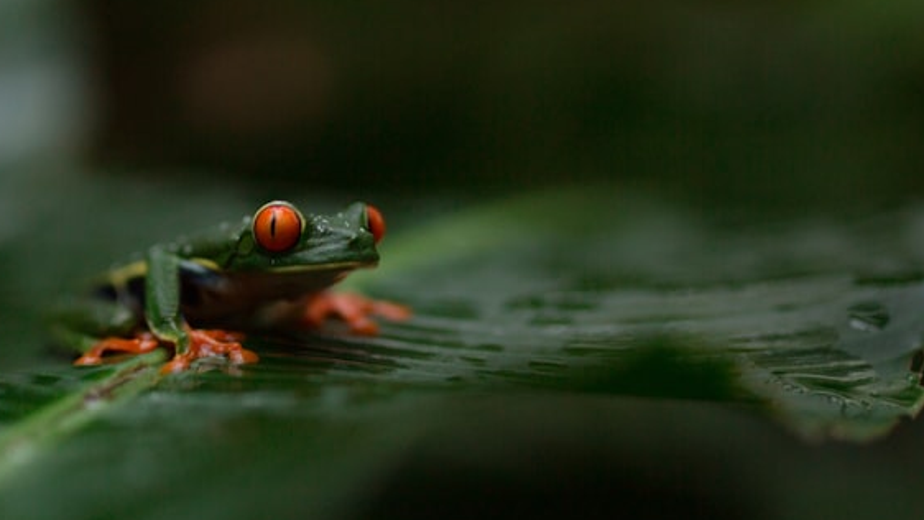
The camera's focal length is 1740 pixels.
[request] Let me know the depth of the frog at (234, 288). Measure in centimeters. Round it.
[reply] 22 cm.
